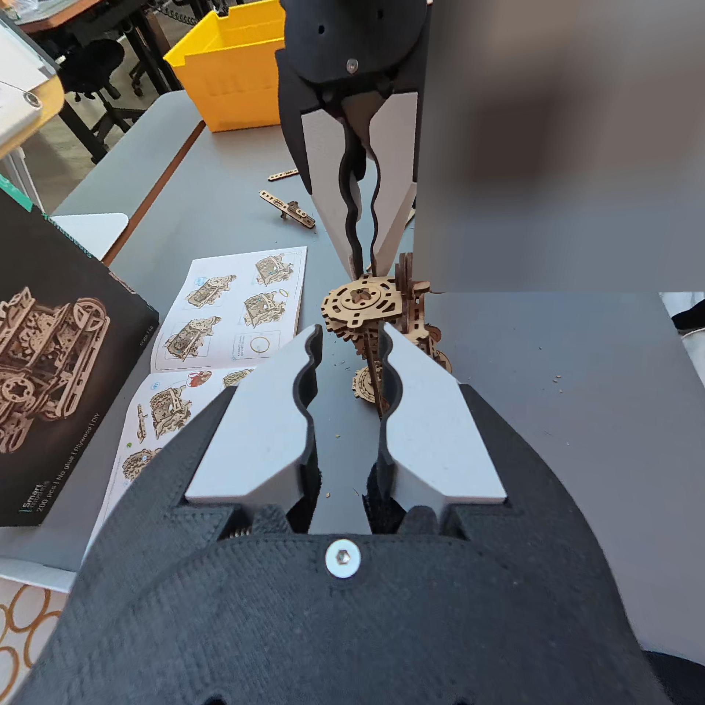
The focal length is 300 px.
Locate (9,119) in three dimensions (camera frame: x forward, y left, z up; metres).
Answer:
(0.278, 0.322, 0.218)

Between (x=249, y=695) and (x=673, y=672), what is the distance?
0.215 metres

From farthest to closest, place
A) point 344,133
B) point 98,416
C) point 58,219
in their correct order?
point 58,219
point 98,416
point 344,133

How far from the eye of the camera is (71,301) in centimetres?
22.9

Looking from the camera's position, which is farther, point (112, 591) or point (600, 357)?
point (600, 357)

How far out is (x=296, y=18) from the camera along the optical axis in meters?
0.151

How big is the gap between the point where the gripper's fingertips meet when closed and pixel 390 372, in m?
0.058

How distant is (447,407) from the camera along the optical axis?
8.6cm

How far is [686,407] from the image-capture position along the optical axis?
202 mm

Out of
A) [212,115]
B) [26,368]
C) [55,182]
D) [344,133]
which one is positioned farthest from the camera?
[55,182]

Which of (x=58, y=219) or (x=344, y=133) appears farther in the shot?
(x=58, y=219)

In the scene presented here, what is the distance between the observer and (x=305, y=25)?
0.151 m

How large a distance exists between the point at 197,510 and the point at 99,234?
0.507m

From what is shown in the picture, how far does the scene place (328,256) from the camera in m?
0.326

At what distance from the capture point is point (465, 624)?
4.3cm

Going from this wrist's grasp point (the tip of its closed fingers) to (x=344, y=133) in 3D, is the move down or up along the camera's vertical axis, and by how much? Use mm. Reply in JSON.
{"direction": "up", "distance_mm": 108}

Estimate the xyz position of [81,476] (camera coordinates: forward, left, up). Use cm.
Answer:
(24.1, 22.1, -10.1)

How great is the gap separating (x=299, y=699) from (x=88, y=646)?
0.034 metres

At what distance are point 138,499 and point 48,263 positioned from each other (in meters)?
0.247

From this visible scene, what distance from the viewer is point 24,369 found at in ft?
0.674

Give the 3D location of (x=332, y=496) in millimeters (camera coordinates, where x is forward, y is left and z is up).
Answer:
(207, 14, -101)

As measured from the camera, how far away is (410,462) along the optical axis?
70 millimetres

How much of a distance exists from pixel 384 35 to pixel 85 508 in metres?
0.362

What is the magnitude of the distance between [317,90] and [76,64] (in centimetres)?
299.4

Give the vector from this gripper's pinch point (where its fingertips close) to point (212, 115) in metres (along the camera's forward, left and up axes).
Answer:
(0.339, 0.233, 0.380)

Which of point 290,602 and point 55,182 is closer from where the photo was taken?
point 290,602

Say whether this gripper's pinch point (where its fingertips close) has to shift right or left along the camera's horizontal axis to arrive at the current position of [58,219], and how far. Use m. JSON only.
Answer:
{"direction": "left", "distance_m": 0.436}
